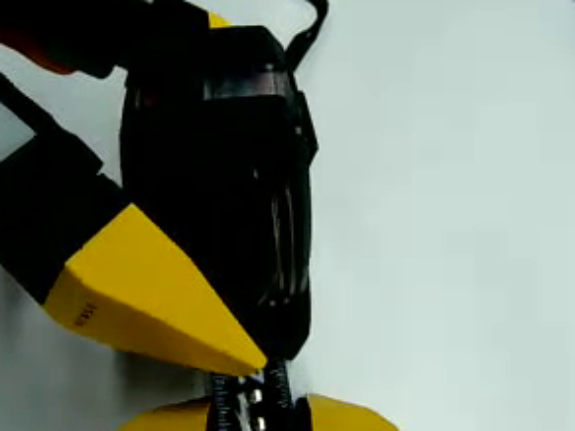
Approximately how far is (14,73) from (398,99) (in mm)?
267

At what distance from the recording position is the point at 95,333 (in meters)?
0.084

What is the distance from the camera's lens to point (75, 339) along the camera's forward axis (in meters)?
0.143

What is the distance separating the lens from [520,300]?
0.147 metres

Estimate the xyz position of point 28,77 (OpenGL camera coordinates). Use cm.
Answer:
(-18.3, 9.7, -24.3)

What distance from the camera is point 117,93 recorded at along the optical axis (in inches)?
8.98

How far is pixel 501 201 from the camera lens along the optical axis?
0.173 m

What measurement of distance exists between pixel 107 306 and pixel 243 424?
0.054 meters

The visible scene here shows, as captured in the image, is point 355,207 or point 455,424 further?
point 355,207

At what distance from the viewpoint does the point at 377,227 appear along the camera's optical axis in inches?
6.57

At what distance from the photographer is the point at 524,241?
16.2cm

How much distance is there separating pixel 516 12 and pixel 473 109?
0.512 feet

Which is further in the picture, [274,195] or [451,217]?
[451,217]

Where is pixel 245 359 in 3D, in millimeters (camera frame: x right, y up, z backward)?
(-10, -34, -94)

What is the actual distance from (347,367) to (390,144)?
4.12 inches

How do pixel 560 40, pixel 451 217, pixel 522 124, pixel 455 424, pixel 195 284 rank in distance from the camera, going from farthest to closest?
1. pixel 560 40
2. pixel 522 124
3. pixel 451 217
4. pixel 455 424
5. pixel 195 284

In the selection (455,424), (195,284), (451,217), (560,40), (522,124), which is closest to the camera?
(195,284)

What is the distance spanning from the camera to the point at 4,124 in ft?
0.238

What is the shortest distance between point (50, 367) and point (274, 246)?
108mm

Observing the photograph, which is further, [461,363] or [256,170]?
[461,363]

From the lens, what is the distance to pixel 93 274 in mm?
74

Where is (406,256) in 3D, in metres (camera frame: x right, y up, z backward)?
(0.047, -0.017, -0.160)

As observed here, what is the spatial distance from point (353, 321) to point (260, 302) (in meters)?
0.051
